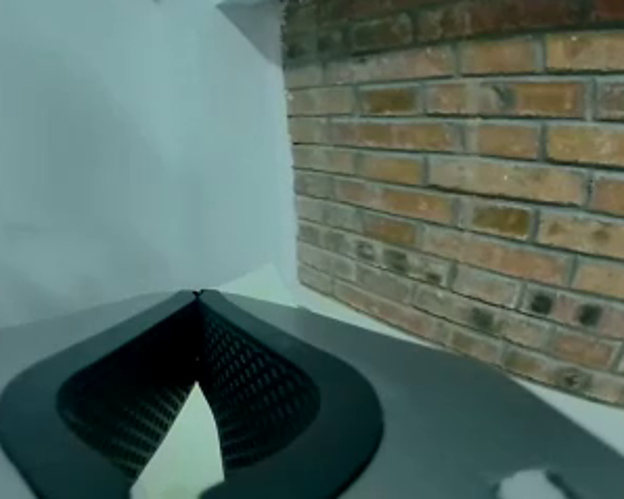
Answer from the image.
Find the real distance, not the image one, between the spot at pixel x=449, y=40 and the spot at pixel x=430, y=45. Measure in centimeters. Approximately 3.1 centimeters.
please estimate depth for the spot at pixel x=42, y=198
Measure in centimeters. Approximately 46.2 centimeters.
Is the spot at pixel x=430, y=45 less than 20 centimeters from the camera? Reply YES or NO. NO.
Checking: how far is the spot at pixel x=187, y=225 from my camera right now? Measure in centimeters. Approximately 68.6 centimeters.
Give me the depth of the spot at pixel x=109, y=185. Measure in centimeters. Approximately 55.1 centimeters.
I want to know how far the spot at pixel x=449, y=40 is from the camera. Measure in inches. Approximately 16.2 inches.
